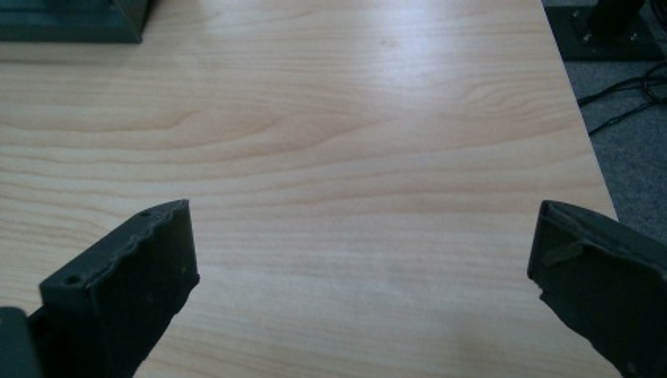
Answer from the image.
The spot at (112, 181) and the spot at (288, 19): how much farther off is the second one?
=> 6.2 centimeters
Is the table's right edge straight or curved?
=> straight
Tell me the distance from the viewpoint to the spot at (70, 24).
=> 22.6 centimeters
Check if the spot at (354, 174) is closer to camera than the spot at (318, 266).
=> No
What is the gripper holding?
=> nothing
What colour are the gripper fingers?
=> black
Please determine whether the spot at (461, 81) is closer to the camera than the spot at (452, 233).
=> No
